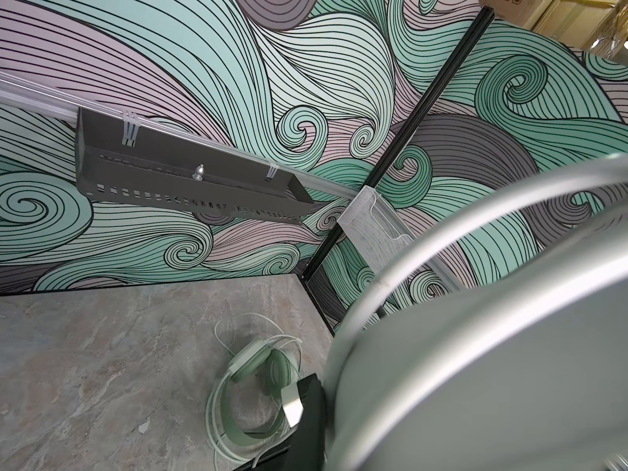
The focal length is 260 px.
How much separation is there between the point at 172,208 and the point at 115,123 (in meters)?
0.15

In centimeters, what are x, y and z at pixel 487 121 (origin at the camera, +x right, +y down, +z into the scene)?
(46.1, -28.1, 68.0)

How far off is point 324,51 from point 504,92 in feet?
1.56

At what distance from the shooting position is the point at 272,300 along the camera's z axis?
0.89 meters

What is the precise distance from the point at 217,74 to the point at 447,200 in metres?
0.64

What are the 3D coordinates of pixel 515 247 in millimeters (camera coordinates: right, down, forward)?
(499, 29, 623)

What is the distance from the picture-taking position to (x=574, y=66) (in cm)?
56.3

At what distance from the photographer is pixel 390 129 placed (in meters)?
0.81

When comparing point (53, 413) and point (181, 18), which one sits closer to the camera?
point (181, 18)

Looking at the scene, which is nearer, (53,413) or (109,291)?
(53,413)

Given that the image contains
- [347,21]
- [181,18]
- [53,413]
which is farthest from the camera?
[347,21]

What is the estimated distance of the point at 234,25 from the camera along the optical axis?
0.46 metres

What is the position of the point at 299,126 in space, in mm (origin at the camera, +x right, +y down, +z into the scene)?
(-34, -246, 648)

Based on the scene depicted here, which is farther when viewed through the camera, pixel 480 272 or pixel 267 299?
pixel 267 299

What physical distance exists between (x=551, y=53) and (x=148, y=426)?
112.7cm

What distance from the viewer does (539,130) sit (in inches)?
23.75

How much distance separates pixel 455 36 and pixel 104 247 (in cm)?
98.9

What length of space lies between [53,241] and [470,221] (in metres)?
0.73

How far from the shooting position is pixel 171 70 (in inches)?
18.11

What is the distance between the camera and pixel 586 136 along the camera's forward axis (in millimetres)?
544

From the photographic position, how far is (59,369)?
0.50 meters

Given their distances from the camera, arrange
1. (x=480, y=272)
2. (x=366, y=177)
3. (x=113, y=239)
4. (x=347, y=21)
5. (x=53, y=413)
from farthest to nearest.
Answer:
(x=366, y=177)
(x=480, y=272)
(x=113, y=239)
(x=347, y=21)
(x=53, y=413)

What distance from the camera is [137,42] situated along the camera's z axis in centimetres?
41.9
